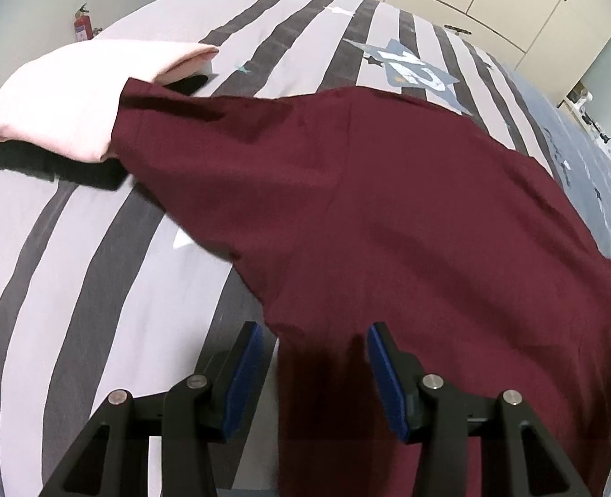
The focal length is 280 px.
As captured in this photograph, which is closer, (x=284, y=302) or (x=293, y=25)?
(x=284, y=302)

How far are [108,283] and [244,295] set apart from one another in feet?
0.295

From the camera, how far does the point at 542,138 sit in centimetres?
35.7

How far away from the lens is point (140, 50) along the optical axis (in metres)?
0.160

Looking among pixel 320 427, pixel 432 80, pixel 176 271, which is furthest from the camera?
pixel 432 80

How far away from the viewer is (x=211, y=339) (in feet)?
0.464

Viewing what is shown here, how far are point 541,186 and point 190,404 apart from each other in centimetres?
40.4

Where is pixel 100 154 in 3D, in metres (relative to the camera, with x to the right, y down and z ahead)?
(-0.142, -0.065, 0.145)

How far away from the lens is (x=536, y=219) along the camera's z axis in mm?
224

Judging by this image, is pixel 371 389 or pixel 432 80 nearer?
pixel 371 389

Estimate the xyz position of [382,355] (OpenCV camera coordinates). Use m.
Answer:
(0.028, 0.039, 0.094)

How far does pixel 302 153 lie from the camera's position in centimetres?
19.9

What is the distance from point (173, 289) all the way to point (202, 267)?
2.3 cm

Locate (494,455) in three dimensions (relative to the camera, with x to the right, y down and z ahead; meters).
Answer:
(0.052, 0.058, 0.047)

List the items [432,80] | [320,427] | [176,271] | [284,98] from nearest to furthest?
1. [320,427]
2. [176,271]
3. [284,98]
4. [432,80]

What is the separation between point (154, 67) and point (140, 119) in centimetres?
7.0

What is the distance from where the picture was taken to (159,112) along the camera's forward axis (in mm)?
157

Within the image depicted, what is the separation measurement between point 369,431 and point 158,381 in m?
0.120

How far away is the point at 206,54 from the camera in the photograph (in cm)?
21.7

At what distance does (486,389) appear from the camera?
0.139m

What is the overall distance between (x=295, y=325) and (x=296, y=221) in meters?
0.063

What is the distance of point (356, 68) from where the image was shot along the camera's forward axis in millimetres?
293

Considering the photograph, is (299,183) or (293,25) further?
(293,25)
